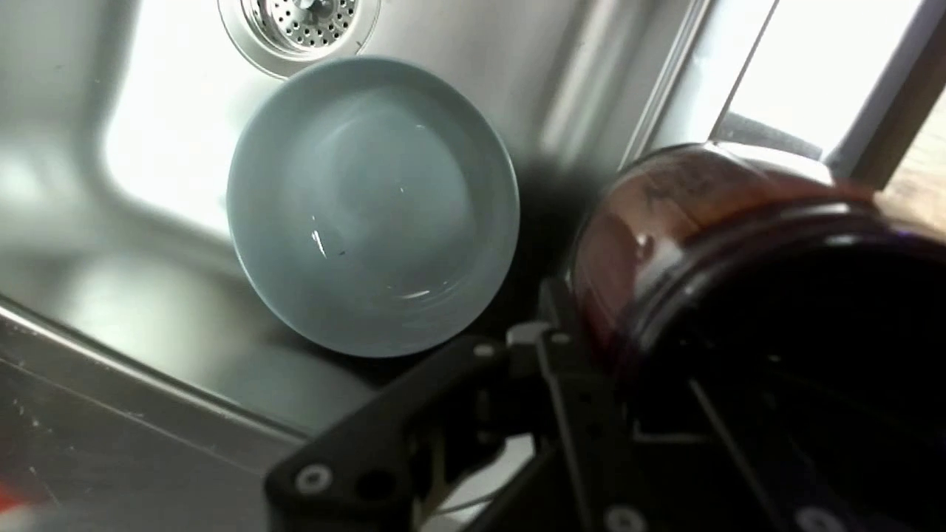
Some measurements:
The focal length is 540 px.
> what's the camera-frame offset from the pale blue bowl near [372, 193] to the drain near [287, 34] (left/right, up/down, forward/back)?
2.3 inches left, then 4.3 inches up, then 0.1 inches back
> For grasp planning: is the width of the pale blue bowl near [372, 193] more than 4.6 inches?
yep
